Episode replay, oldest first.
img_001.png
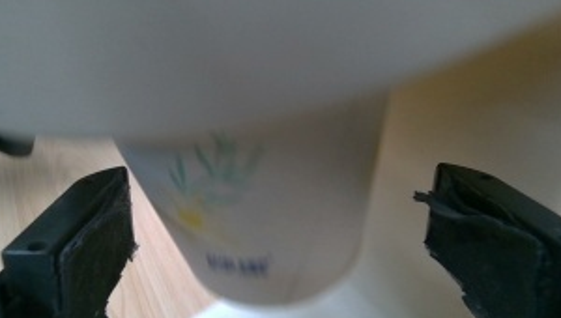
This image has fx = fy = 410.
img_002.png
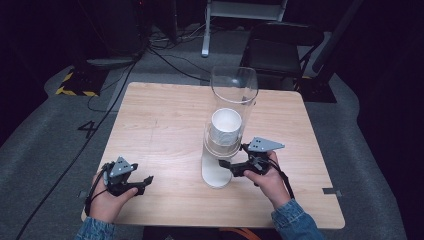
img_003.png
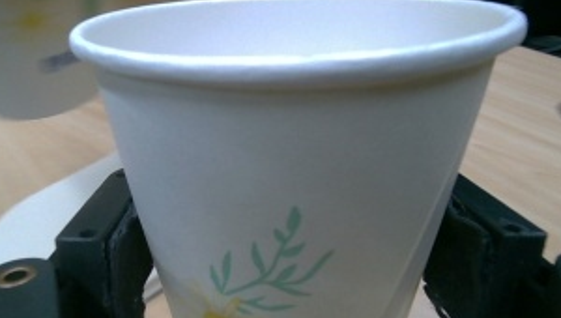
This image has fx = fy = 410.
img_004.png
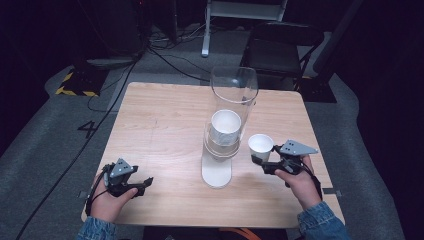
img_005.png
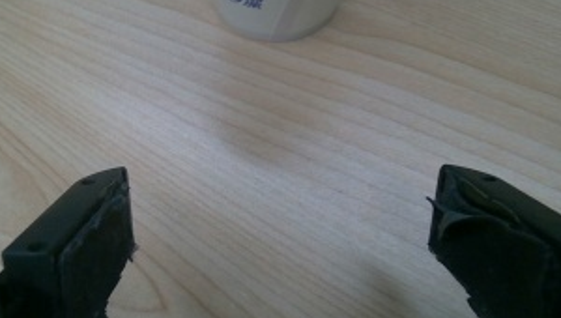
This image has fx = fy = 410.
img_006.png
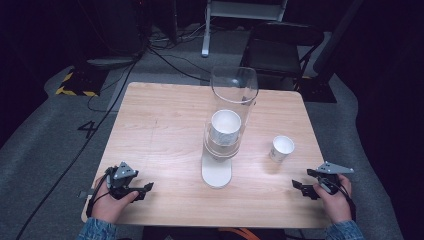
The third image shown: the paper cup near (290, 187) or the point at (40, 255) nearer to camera the paper cup near (290, 187)
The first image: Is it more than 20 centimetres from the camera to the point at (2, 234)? yes
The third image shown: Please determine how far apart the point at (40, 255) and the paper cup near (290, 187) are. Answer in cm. 20.1 centimetres
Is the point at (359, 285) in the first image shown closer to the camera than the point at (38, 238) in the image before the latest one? no
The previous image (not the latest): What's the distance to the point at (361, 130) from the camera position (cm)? 14.7 centimetres
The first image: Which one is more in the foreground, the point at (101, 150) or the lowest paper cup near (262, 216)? the lowest paper cup near (262, 216)
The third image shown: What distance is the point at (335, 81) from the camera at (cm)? 4.2 centimetres
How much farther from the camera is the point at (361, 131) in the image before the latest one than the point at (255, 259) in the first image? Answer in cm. 5.5 centimetres
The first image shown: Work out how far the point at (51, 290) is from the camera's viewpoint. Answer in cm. 6.1 centimetres
